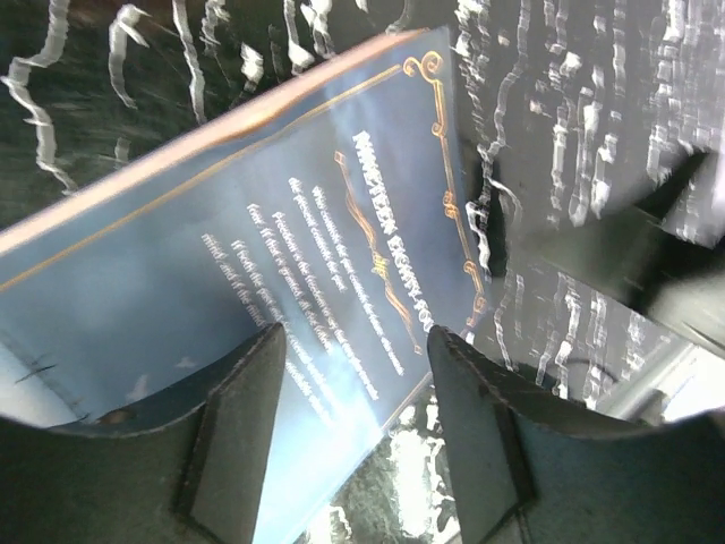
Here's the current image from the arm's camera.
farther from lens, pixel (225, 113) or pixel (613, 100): pixel (613, 100)
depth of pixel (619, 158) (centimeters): 37
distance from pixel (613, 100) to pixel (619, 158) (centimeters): 5
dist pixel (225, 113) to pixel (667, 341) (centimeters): 62
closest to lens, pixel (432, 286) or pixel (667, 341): pixel (432, 286)
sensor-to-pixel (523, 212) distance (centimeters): 28
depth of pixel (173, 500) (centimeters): 6
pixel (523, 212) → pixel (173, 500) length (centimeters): 26
